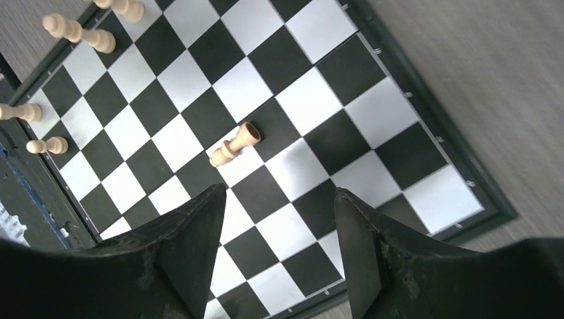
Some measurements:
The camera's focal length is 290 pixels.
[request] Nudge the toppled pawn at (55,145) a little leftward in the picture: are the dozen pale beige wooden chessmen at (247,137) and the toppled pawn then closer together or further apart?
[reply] further apart
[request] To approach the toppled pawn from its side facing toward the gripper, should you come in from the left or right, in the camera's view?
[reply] right
